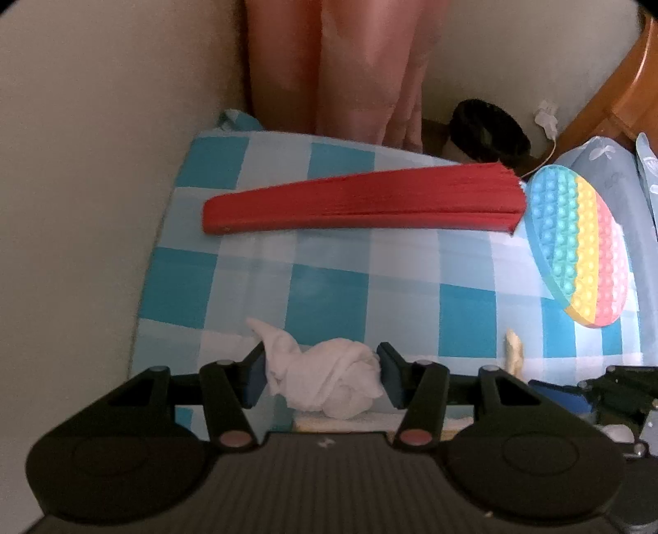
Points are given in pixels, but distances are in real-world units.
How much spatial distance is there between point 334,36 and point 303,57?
0.079 m

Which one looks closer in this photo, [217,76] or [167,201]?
[167,201]

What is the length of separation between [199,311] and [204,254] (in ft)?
0.135

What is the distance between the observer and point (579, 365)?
20.8cm

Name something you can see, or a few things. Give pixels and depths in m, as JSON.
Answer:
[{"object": "folded red fan", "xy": [362, 201], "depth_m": 0.218}, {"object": "knotted white cloth", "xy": [324, 376], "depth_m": 0.125}, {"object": "blue checked tablecloth", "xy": [329, 288], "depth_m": 0.209}, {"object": "pink curtain", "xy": [337, 66], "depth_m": 0.245}]

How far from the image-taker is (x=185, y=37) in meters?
0.164

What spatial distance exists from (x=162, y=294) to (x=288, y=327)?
9.4 cm

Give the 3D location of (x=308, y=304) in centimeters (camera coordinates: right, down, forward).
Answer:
(-1.2, 2.0, 20.4)

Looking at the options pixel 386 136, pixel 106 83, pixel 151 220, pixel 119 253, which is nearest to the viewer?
pixel 106 83

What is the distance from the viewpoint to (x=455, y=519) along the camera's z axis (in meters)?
0.035

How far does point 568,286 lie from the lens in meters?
0.221

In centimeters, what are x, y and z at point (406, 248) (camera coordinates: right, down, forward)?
(6.1, -1.9, 22.4)

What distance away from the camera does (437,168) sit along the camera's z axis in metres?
0.228

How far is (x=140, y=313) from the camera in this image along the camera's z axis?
19.0 cm

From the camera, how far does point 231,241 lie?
0.699 ft

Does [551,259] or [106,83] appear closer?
[106,83]

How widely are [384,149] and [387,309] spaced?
0.461ft

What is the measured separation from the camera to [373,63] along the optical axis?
8.82 inches
